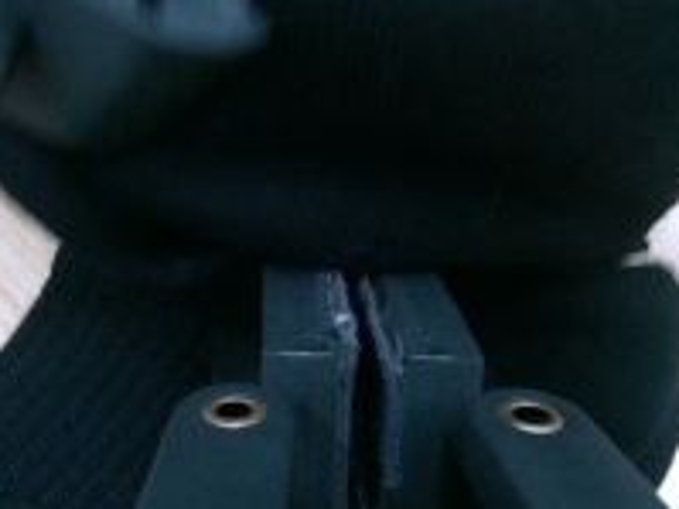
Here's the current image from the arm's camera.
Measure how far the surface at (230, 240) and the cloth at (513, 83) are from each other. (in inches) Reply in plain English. About 1.3 inches apart.
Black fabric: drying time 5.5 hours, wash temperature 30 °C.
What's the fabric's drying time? 5.5 hours
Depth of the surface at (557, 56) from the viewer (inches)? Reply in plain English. Maybe 2.9 inches.
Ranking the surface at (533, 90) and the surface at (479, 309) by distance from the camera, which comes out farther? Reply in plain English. The more distant is the surface at (479, 309).
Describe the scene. Black, ribbed fabric fills most of the view, with a pale surface showing at the sides. Two dark gripper fingers with worn, fuzzy inner edges reach in from the bottom, each beside a part with a metal-rimmed hole. A blurry dark grey object is at the top left.
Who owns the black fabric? I can't tell from the photo who owns the black fabric.
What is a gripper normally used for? A gripper is normally used for grasping and holding objects.
